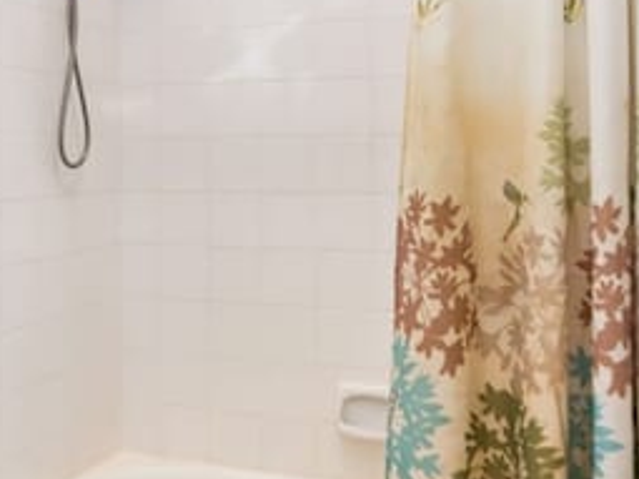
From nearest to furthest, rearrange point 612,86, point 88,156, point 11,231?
point 612,86, point 11,231, point 88,156

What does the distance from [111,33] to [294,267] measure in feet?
2.68

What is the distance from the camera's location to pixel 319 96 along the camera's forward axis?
2.10 metres

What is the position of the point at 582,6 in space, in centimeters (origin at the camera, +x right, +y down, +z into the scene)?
(41, -37, 134)

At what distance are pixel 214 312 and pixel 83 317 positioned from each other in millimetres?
351

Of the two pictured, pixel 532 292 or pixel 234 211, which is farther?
pixel 234 211

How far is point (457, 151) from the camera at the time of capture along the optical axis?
54.7 inches

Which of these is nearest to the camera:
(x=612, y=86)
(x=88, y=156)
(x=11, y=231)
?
(x=612, y=86)

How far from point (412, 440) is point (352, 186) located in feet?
2.74

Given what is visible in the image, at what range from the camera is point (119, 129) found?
2.23 meters

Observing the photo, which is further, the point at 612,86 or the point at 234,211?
the point at 234,211

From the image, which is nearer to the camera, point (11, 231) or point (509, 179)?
point (509, 179)

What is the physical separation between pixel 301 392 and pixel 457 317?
88 cm

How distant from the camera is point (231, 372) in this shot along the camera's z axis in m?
2.24

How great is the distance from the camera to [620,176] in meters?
1.31

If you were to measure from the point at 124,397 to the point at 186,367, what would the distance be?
0.71 feet

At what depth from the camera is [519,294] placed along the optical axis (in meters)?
1.43

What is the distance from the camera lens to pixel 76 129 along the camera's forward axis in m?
2.03

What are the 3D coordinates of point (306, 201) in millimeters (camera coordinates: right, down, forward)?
(-39, -101, 2142)

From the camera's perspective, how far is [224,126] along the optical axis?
2.17m

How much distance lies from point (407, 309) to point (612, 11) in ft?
1.85

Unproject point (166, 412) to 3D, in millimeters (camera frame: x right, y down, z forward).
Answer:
(-432, 479, 2297)

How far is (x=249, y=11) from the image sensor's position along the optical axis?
2.13m
